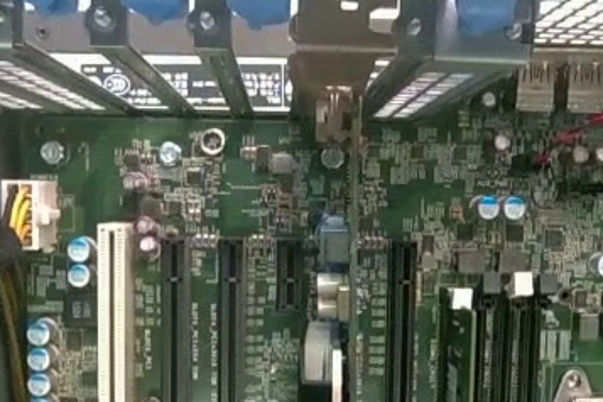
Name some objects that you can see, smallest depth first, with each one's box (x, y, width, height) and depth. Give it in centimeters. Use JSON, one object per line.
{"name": "blue capacitor", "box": [25, 318, 34, 28], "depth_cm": 22.8}
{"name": "blue capacitor", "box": [27, 346, 30, 27], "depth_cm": 22.8}
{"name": "blue capacitor", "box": [66, 236, 30, 27], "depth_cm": 22.9}
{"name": "blue capacitor", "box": [503, 196, 24, 25], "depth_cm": 23.2}
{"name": "black RAM slot", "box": [275, 240, 29, 71], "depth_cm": 23.7}

